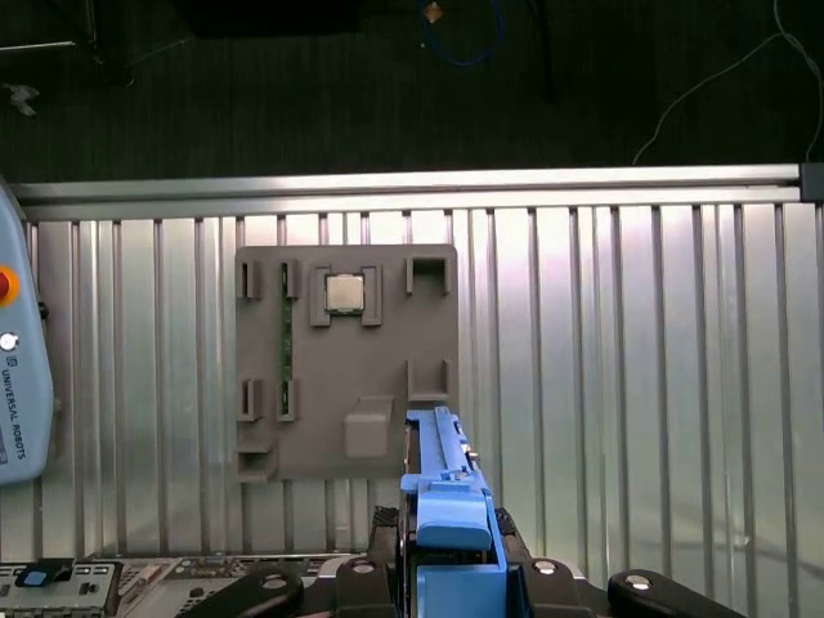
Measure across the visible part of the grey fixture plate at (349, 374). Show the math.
Physical size: about 21.3 cm
Edges: (346, 246), (346, 477)
Size in pixels = 477 - 246 = 231 px
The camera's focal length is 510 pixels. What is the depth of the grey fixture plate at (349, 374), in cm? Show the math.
Depth = focal length * physical size / size in pixels = 510 * 21.3 / 231 = 47.0 cm
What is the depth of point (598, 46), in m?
1.323
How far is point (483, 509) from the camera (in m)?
0.124
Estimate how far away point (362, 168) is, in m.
1.302
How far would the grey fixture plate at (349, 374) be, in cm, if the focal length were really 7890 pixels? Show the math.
Depth = focal length * physical size / size in pixels = 7890 * 21.3 / 231 = 727.5 cm
